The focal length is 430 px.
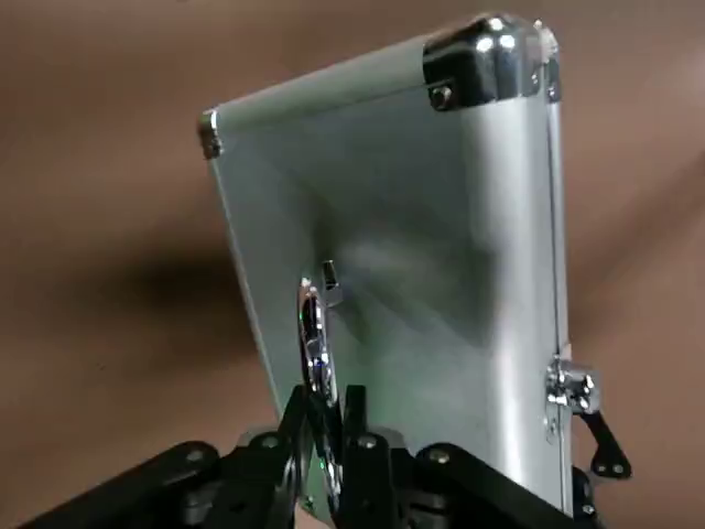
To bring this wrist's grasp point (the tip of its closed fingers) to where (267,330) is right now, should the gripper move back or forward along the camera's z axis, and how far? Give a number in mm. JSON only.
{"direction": "forward", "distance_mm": 47}

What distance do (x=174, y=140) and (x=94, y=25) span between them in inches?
3.80

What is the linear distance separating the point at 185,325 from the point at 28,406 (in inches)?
6.76

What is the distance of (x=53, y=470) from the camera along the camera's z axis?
16.66 inches

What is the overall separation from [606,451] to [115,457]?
460mm

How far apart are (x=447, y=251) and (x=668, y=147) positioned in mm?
372

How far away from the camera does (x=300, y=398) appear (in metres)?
0.137

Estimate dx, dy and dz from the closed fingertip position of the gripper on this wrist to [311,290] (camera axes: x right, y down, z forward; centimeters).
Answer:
(-0.8, -4.3, 0.2)

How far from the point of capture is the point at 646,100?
372mm

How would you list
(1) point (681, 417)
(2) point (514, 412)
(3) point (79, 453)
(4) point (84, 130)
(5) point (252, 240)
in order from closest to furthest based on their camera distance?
(2) point (514, 412) → (5) point (252, 240) → (4) point (84, 130) → (3) point (79, 453) → (1) point (681, 417)

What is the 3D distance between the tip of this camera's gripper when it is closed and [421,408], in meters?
0.037

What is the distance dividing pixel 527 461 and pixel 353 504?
0.332 ft

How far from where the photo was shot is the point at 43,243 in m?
0.360

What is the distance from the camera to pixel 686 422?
481 millimetres

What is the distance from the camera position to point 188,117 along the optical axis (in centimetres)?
34.3

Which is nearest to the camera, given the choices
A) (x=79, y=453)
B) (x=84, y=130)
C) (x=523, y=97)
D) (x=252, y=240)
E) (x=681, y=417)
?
(x=523, y=97)

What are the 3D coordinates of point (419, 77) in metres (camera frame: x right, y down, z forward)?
(0.019, -0.056, 0.124)

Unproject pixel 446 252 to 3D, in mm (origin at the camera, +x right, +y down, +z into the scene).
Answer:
(30, -6, 139)

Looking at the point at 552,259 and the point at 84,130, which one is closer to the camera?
the point at 552,259

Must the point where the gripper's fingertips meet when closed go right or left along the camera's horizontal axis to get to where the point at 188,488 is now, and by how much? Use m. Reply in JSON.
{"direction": "left", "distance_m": 0.030}

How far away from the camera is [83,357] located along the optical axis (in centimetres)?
39.2

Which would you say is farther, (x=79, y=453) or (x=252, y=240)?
(x=79, y=453)

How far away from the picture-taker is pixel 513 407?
14.6 centimetres

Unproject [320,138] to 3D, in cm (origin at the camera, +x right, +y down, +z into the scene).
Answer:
(-1.2, -4.7, 15.0)

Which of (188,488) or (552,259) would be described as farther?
(552,259)

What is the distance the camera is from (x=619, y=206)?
39.8 centimetres

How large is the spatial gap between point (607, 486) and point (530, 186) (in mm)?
525
